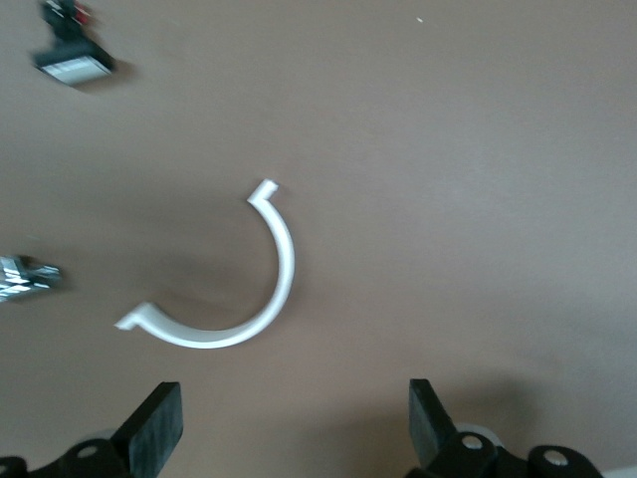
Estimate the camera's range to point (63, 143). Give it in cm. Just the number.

34.5

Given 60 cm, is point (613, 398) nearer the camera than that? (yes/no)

Yes.

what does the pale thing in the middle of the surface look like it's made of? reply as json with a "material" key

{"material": "plastic"}

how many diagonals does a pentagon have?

five

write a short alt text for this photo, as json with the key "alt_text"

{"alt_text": "black gripper fingers above a plain brownish-grey surface with a few small parts scattered on it"}

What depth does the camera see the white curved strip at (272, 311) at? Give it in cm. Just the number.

36.5

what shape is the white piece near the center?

an open c-like arc with bent ends

